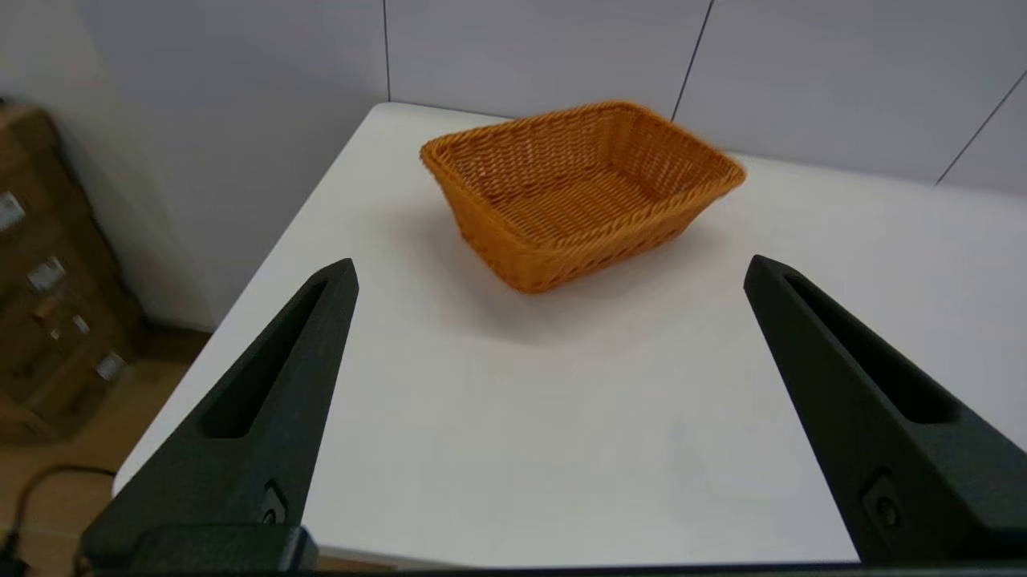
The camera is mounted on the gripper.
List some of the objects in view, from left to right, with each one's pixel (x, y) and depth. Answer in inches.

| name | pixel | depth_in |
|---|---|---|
| brown cardboard box | [39, 186] | 33.1 |
| brown cardboard box | [46, 257] | 34.8 |
| brown cardboard box | [53, 329] | 36.5 |
| brown cardboard box | [59, 407] | 38.7 |
| brown wicker basket | [549, 200] | 23.5 |

